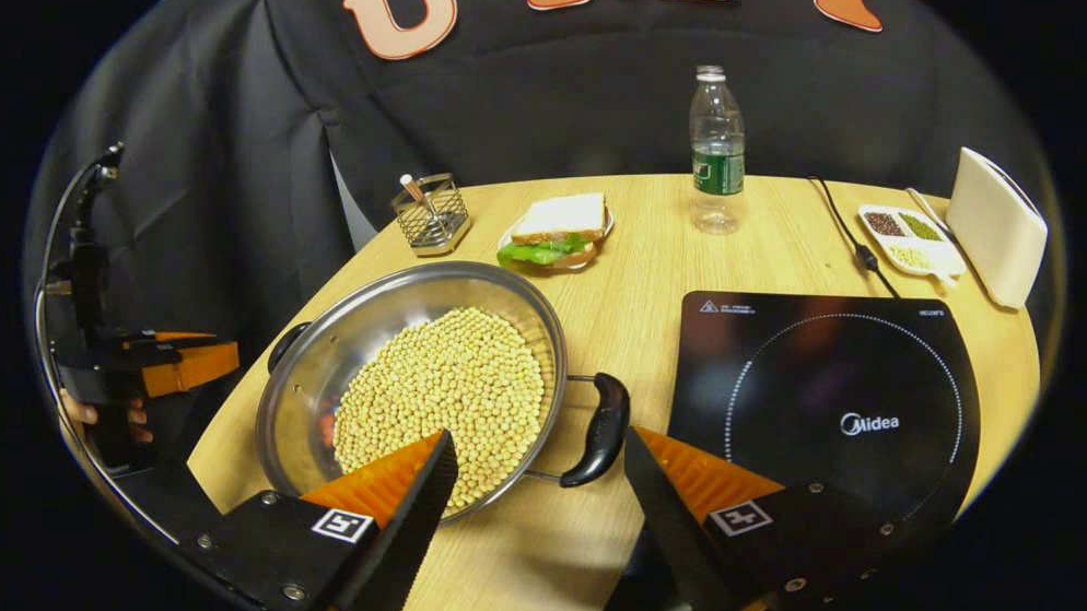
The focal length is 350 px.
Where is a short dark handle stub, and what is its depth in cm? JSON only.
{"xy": [606, 431], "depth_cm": 16.9}
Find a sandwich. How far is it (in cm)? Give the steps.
Position in the image: (558, 234)
Endpoints: (509, 239), (605, 226)
Span in the image = √((605 − 509)² + (239 − 226)²) = 97 px
Actual span ≈ 10.8 cm
Distance = focal length × actual span / span in the image = 350 × 10.8 / 97 = 39.0 cm
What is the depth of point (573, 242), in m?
0.374
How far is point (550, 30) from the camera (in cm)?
40.2
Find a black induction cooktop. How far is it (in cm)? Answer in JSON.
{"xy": [796, 400], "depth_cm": 15.7}
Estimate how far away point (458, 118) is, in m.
0.590
